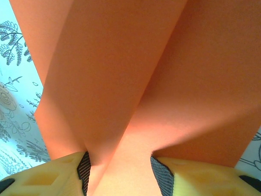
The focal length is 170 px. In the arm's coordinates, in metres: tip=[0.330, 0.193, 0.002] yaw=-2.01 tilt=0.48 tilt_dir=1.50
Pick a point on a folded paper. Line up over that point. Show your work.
Folded paper: pixel (114, 77)
Going straight down, the gripper lands at: (126, 158)
Error right in the picture ≈ -0.006 m
Error up in the picture ≈ 0.049 m
Picture right, in the arm's axes = (cos(yaw), sin(yaw)) = (cos(-2.01), sin(-2.01)) = (-0.425, -0.905)
Picture up, in the arm's axes = (-sin(yaw), cos(yaw)) = (0.905, -0.425)
Move = error right × picture right + error up × picture up = -0.006 × (-0.425, -0.905) + 0.049 × (0.905, -0.425) = (0.047, -0.015) m
New position = tip + move = (0.330, 0.193) + (0.047, -0.015) = (0.377, 0.178) m
Length of the move = √(0.047² + (-0.015)²) = 0.049 m
Lined up before the move (within 0.02 m)? 0.049 ≥ 0.02, so no
